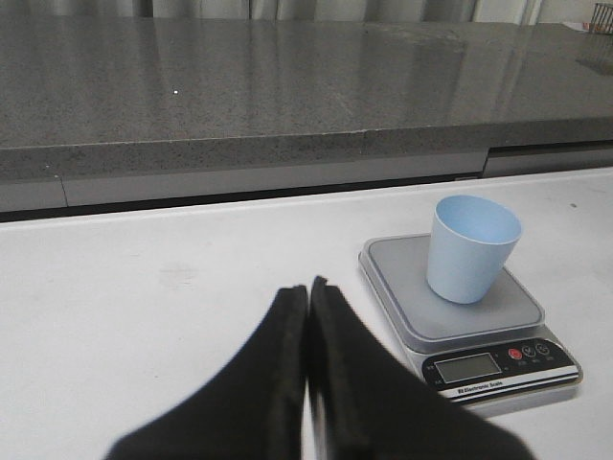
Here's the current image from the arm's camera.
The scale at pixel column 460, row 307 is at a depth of 0.443 meters.
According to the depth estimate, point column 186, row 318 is 0.453 meters from the camera.
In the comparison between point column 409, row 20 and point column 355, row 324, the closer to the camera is point column 355, row 324.
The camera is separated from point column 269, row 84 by 0.734 meters.
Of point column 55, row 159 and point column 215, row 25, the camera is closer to point column 55, row 159.
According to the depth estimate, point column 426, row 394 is 0.069 meters from the camera.
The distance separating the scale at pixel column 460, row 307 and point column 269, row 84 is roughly 0.455 meters.
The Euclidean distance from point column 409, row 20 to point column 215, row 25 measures 0.530 meters.
